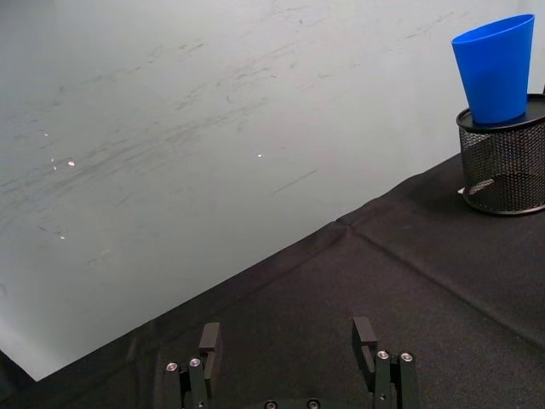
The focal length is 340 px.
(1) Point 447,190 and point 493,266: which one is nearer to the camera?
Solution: point 493,266
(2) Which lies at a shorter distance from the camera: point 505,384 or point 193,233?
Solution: point 505,384
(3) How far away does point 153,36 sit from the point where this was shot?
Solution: 57.6 centimeters
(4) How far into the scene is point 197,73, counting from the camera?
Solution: 61.7 centimeters
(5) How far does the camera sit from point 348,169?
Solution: 78.9 centimeters
